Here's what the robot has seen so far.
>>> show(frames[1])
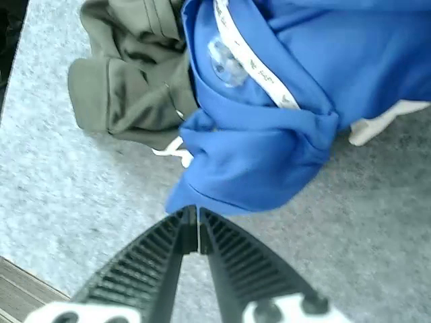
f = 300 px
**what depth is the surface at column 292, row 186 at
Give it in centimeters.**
17 cm

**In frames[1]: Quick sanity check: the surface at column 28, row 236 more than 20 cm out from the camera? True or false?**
true

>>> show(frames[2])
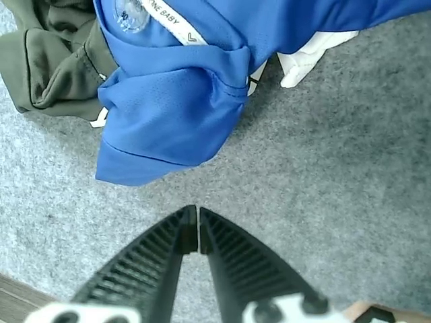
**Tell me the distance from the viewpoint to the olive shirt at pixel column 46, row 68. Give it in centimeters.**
22 cm

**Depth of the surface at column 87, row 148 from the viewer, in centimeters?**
27 cm

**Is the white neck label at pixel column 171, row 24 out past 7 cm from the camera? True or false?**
true

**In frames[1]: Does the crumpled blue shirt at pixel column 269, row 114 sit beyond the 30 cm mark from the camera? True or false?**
false

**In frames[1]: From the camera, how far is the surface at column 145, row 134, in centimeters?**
24 cm

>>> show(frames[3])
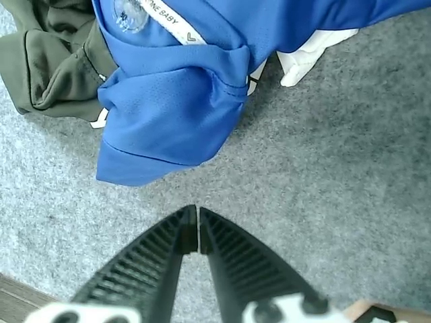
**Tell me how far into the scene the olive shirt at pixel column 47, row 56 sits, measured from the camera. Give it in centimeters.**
22 cm

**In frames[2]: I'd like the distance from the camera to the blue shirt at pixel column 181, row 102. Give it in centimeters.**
15 cm

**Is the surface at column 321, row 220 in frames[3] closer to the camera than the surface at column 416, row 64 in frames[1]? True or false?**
false

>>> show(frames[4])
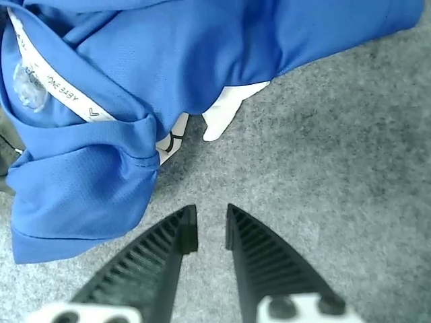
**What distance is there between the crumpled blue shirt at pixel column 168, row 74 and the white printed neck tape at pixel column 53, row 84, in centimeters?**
6 cm

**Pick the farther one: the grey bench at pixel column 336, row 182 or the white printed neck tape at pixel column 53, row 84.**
the grey bench

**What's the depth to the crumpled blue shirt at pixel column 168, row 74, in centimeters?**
16 cm

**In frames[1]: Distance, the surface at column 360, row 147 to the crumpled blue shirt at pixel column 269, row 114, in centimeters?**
10 cm

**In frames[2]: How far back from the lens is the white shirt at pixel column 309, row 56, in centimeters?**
20 cm

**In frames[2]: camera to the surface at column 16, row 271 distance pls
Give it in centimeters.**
31 cm

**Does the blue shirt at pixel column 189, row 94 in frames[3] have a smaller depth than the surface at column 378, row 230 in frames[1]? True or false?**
true

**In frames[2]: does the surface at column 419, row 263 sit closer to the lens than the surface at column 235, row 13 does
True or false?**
false

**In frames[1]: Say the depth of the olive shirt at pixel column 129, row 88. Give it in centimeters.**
23 cm

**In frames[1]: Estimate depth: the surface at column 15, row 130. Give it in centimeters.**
33 cm

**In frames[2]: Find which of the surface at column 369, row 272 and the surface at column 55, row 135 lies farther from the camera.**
the surface at column 55, row 135

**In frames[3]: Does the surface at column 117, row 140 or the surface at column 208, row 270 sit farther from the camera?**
the surface at column 208, row 270

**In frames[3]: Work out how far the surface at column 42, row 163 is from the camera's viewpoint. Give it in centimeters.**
29 cm

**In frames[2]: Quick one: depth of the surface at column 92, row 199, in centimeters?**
27 cm

